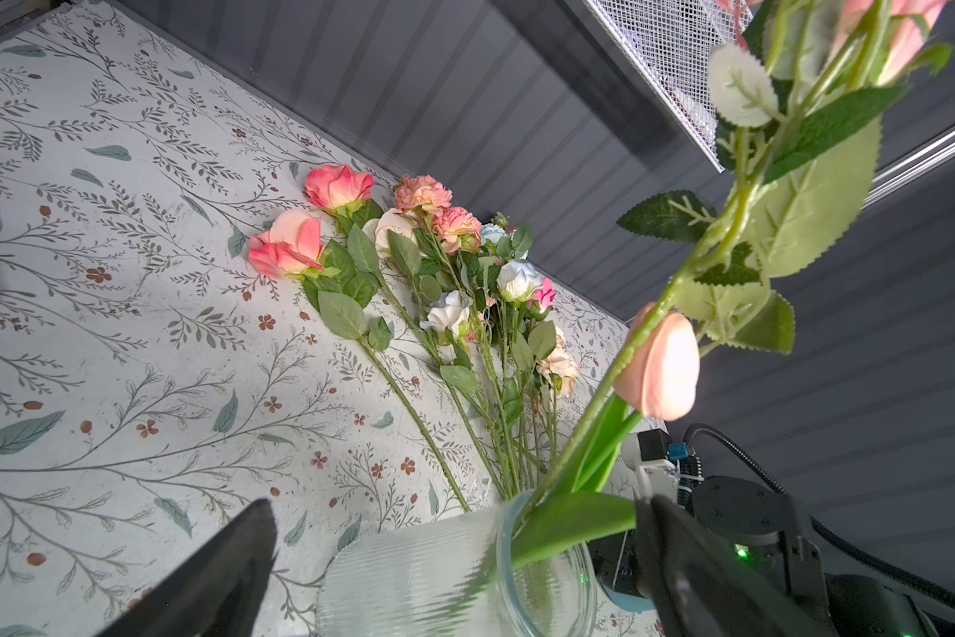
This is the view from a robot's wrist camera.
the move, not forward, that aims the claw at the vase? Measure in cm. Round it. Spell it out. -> Left: one centimetre, then down: fourteen centimetres
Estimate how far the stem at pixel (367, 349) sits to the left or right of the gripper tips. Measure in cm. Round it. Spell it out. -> Left: ten centimetres
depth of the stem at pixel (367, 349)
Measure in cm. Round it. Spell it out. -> Forty-two centimetres
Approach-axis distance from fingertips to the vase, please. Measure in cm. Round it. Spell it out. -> Seven centimetres
